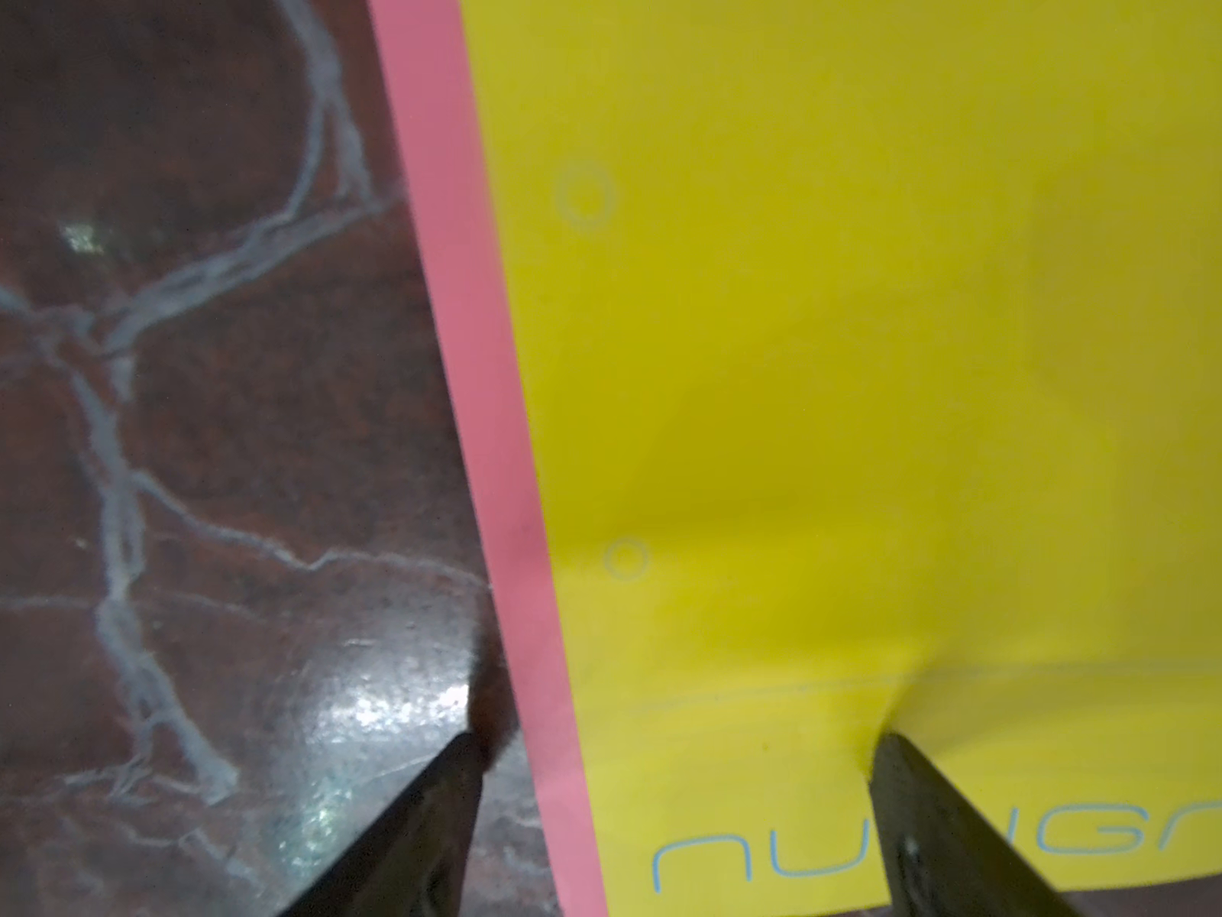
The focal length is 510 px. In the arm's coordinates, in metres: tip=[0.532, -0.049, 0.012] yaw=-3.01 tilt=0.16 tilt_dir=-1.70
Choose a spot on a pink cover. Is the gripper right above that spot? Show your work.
Pink cover: at (525, 575)
Going straight down, the gripper lands at: (678, 754)
Offset right in the image ≈ -0.026 m
Offset up in the image ≈ 0.036 m
Image right, in the arm's axes = (cos(yaw), sin(yaw)) = (cos(-3.01), sin(-3.01)) = (-0.991, -0.131)
Image up, in the arm's axes = (-sin(yaw), cos(yaw)) = (0.131, -0.991)
Move = offset right · image right + offset up · image up = -0.026 · (-0.991, -0.131) + 0.036 · (0.131, -0.991) = (0.030, -0.032) m
New position = tip + move = (0.532, -0.049) + (0.030, -0.032) = (0.562, -0.081) m
Length of the move = √(0.030² + (-0.032)²) = 0.044 m
Lined up (within 0.02 m)? 0.044 ≥ 0.02, so no
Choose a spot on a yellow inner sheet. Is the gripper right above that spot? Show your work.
Yellow inner sheet: at (968, 288)
Going straight down, the gripper lands at: (678, 754)
Offset right in the image ≈ 0.040 m
Offset up in the image ≈ 0.077 m
Image right, in the arm's axes = (cos(yaw), sin(yaw)) = (cos(-3.01), sin(-3.01)) = (-0.991, -0.131)
Image up, in the arm's axes = (-sin(yaw), cos(yaw)) = (0.131, -0.991)
Move = offset right · image right + offset up · image up = 0.040 · (-0.991, -0.131) + 0.077 · (0.131, -0.991) = (-0.030, -0.082) m
New position = tip + move = (0.532, -0.049) + (-0.030, -0.082) = (0.502, -0.131) m
Length of the move = √((-0.030)² + (-0.082)²) = 0.087 m
Lined up (within 0.02 m)? 0.087 ≥ 0.02, so no
